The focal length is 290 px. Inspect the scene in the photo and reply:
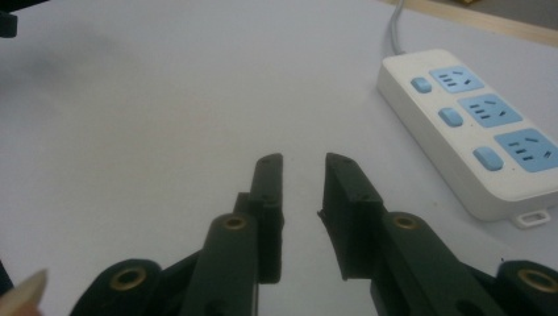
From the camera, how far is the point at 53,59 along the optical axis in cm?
34.6

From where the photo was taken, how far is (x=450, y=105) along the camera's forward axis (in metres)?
0.22

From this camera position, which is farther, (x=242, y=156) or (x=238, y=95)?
(x=238, y=95)

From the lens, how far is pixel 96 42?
1.208 ft

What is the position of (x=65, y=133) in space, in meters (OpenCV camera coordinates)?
(-0.198, -0.022, 0.263)

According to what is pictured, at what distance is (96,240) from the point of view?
0.20m

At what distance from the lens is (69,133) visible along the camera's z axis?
263mm

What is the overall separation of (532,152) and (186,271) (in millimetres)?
231

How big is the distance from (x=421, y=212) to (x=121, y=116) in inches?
10.81

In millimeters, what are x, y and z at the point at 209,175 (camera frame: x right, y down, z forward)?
(-54, 14, 227)

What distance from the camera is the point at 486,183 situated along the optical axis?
0.18m

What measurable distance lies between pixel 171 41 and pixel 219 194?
24.6cm

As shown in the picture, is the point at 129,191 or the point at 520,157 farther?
the point at 129,191

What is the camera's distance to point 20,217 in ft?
0.68

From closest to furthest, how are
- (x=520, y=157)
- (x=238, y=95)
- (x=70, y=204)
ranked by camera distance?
(x=520, y=157)
(x=70, y=204)
(x=238, y=95)

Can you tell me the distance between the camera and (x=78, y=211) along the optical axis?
8.29 inches

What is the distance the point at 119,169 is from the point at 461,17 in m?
0.45

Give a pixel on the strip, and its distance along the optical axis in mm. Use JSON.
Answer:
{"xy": [474, 124], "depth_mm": 210}
